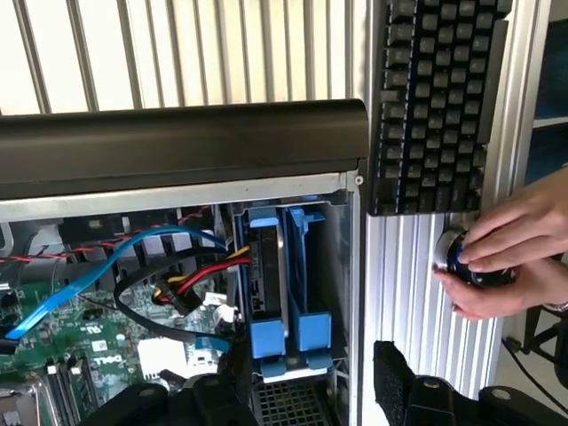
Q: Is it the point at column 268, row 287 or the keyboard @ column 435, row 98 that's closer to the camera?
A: the point at column 268, row 287
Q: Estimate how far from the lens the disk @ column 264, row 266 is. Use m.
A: 0.216 m
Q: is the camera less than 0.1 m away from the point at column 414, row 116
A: no
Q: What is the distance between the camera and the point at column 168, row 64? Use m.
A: 0.314 m
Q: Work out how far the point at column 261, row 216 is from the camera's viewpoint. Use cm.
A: 20.1 cm
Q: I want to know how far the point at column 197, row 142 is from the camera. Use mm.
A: 172 mm
